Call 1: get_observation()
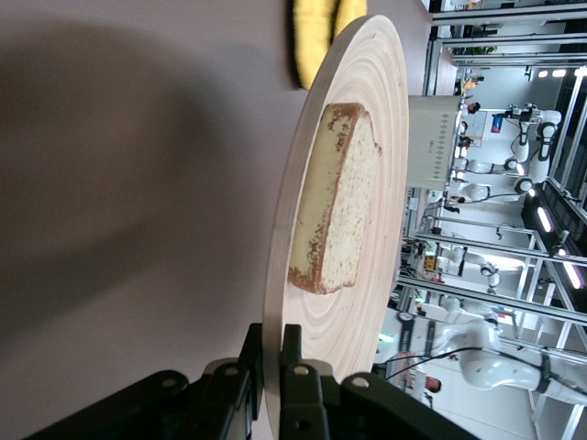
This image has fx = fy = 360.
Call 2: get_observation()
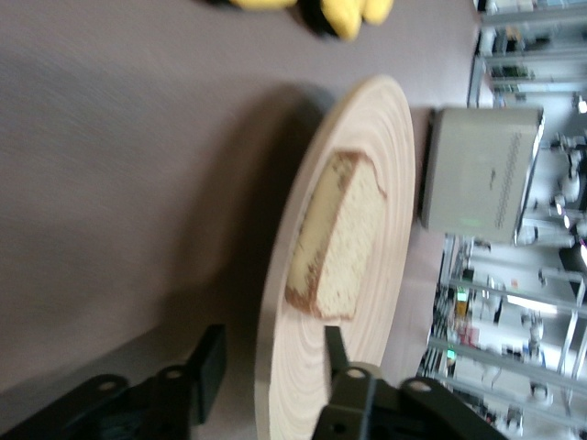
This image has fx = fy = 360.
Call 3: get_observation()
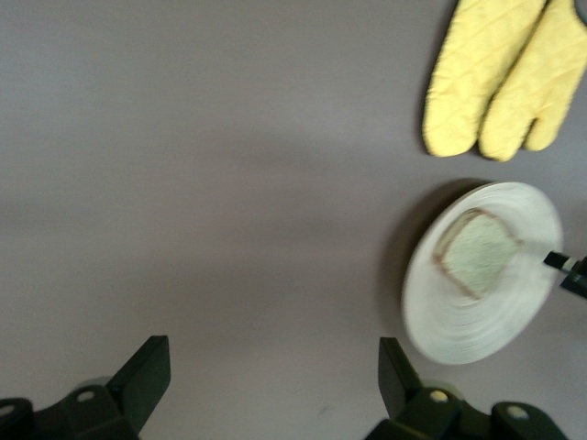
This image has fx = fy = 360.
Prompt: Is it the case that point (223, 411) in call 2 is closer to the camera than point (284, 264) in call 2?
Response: No

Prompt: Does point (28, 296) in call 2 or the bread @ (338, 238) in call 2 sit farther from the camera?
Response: bread @ (338, 238) in call 2

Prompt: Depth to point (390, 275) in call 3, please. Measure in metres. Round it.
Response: 0.53

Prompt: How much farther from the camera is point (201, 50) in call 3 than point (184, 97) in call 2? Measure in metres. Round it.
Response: 0.21

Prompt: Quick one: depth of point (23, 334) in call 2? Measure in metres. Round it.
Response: 0.11

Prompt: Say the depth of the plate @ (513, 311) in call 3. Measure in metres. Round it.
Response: 0.61

